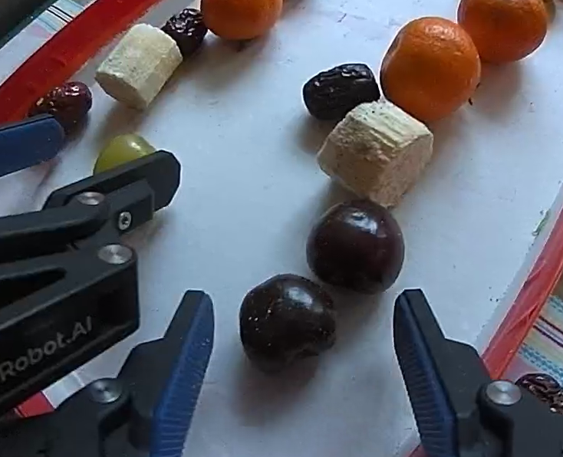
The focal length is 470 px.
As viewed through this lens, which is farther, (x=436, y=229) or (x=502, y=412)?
(x=436, y=229)

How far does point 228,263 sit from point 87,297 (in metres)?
0.072

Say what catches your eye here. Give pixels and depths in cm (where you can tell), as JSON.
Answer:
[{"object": "red date", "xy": [548, 389]}, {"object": "green fruit", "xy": [126, 148], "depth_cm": 15.1}]

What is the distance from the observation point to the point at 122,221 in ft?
0.394

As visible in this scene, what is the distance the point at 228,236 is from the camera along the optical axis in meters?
0.155

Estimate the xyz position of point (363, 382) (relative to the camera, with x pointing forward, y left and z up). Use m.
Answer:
(0.130, -0.023, -0.045)

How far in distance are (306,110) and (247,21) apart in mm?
45

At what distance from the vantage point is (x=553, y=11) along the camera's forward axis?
0.180m

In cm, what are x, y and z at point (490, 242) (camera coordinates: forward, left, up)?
(14.1, -6.7, -0.5)

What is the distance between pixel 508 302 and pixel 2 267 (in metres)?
0.134

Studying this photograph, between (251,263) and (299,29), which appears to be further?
(299,29)

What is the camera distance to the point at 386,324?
0.136 m

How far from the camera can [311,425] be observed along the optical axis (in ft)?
0.416

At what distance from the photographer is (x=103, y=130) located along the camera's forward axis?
184 mm

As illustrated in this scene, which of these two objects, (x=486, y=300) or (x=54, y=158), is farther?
(x=54, y=158)

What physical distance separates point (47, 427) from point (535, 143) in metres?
0.170

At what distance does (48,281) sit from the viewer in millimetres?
83

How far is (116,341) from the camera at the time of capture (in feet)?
0.299
